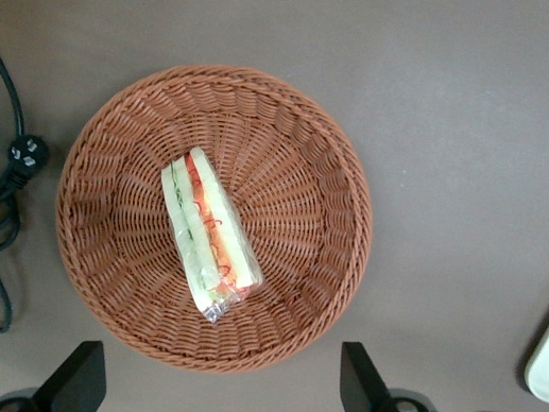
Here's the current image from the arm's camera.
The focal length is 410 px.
Out of the spot at <308, 331> and the spot at <114, 341>, which one is the farther away?
Answer: The spot at <114, 341>
At what distance from the camera does the spot at <13, 55> appear?
Answer: 39.5 centimeters
Range to the spot at <324, 18>?
Answer: 39.8 centimeters
How far back from the lens is the spot at <399, 251>?
Answer: 44.4 centimeters
Tell me if the spot at <110, 176> is nearer to the camera than 30 centimeters. (Y/N)
Answer: N
So how far is the spot at <114, 341> from the spot at <308, 331>?
Answer: 22.6 centimeters
